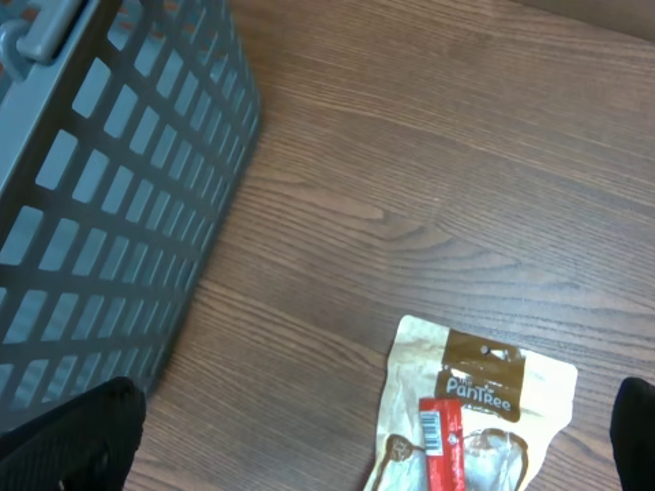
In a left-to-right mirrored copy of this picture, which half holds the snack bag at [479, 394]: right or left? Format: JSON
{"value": "left"}

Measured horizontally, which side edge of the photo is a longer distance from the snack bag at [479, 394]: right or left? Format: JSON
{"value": "left"}

